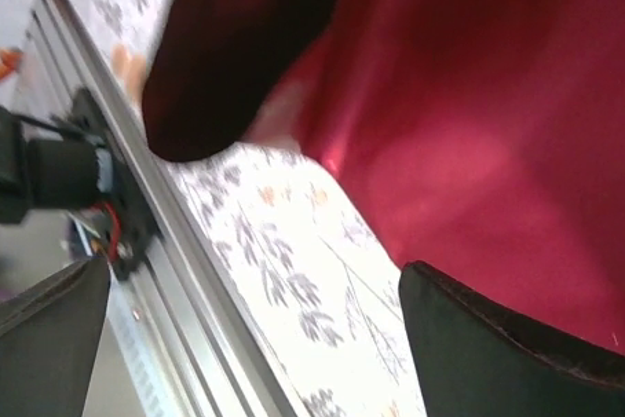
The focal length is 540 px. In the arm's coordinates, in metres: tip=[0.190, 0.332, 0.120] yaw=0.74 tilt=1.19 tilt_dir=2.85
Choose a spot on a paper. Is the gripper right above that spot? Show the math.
Paper: pixel (532, 80)
Where the gripper would land: (462, 260)
Error right in the picture ≈ 0.030 m
Error up in the picture ≈ 0.066 m
Picture right, in the arm's axes = (cos(yaw), sin(yaw)) = (cos(0.74), sin(0.74)) = (0.738, 0.674)
Picture up, in the arm's axes = (-sin(yaw), cos(yaw)) = (-0.674, 0.738)
Move = error right · picture right + error up · picture up = 0.030 · (0.738, 0.674) + 0.066 · (-0.674, 0.738) = (-0.022, 0.069) m
Target = tip + move = (0.190, 0.332) + (-0.022, 0.069) = (0.168, 0.401) m
Length of the move = √((-0.022)² + 0.069²) = 0.072 m
Lined up (within 0.02 m)? 0.072 ≥ 0.02, so no
